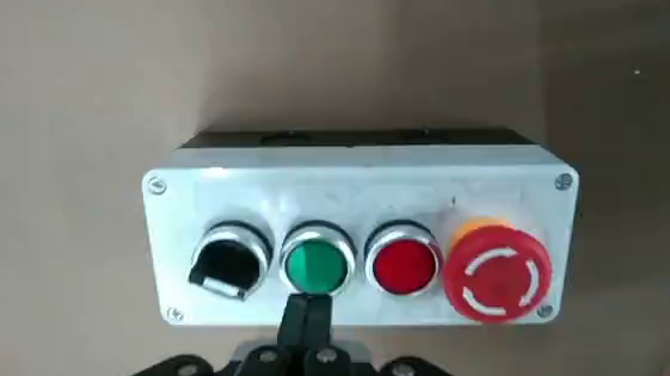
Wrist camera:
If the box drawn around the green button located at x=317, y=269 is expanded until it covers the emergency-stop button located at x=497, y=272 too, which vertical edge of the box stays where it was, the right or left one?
left

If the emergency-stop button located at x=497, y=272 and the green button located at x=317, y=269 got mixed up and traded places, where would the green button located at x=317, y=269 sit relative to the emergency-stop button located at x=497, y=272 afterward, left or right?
right

